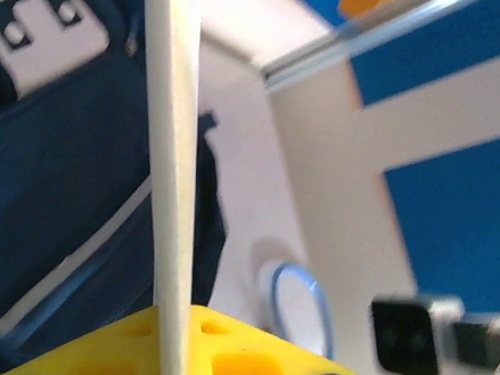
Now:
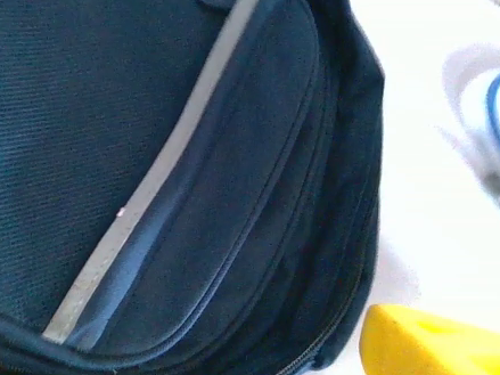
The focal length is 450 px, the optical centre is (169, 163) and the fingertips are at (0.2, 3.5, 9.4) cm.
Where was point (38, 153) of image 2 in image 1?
[23, 206]
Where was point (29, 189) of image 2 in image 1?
[11, 228]
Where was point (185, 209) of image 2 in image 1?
[99, 274]
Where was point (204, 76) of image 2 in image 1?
[130, 200]
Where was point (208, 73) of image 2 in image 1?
[133, 200]
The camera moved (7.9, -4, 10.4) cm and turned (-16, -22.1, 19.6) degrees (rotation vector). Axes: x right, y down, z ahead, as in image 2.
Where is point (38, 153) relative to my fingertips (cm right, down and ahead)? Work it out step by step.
Match in image 1: (23, 206)
Lens distortion: small
With the camera's turn undone = (23, 206) rotated by (16, 22.1, -19.6) degrees = (200, 97)
Disparity in x = 200 − 38 = 162 px
Pixels from centre = 200 − 169 = 31 px
Depth = (focal length × move right − pixels from centre × move ahead) ÷ disparity = (450 × 7.9 − 31 × 10.4) ÷ 162 = (3555 − 322.4) ÷ 162 = 3232.6 ÷ 162 = 20.0 cm
Right of the camera = (x − centre x) × depth ÷ focal length = (38 − 169) × 20.0 ÷ 450 = -5.8 cm
Down from the camera = (y − centre y) × depth ÷ focal length = (153 − 163) × 20.0 ÷ 450 = -0.4 cm
Offset = (right, down, depth) − fingertips = (-5.8, -0.4, 20.0) − (0.2, 3.5, 9.4) = (-6.0, -3.9, 10.6) cm
If I closed now, would that point be between the fingertips? no
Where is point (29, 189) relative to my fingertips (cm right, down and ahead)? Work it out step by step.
Match in image 1: (11, 228)
Lens distortion: small
With the camera's turn undone = (11, 228) rotated by (16, 22.1, -19.6) degrees = (197, 120)
Disparity in x = 197 − 29 = 168 px
Pixels from centre = 197 − 169 = 28 px
Depth = (focal length × move right − pixels from centre × move ahead) ÷ disparity = (450 × 7.9 − 28 × 10.4) ÷ 168 = (3555 − 291.2) ÷ 168 = 3263.8 ÷ 168 = 19.4 cm
Right of the camera = (x − centre x) × depth ÷ focal length = (29 − 169) × 19.4 ÷ 450 = -6.0 cm
Down from the camera = (y − centre y) × depth ÷ focal length = (189 − 163) × 19.4 ÷ 450 = 1.1 cm
Offset = (right, down, depth) − fingertips = (-6.0, 1.1, 19.4) − (0.2, 3.5, 9.4) = (-6.2, -2.4, 10.0) cm
If I closed now, would that point be between the fingertips? no
